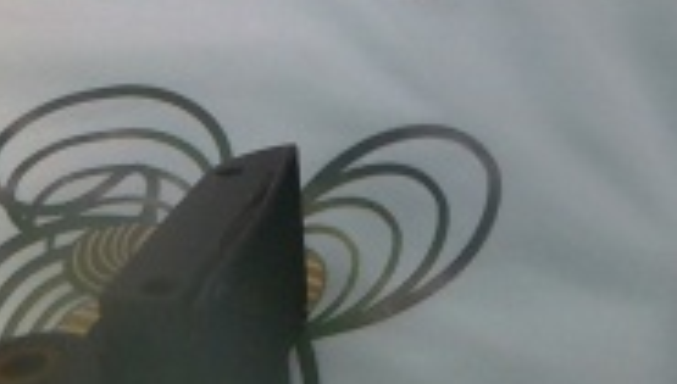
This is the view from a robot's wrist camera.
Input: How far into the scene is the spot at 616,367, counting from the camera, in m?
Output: 0.09 m
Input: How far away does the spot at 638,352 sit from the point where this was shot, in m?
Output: 0.09 m
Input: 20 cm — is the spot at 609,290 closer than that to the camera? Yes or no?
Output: yes
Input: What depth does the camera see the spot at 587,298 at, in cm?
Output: 9 cm
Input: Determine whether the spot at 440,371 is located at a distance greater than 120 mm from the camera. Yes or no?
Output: no
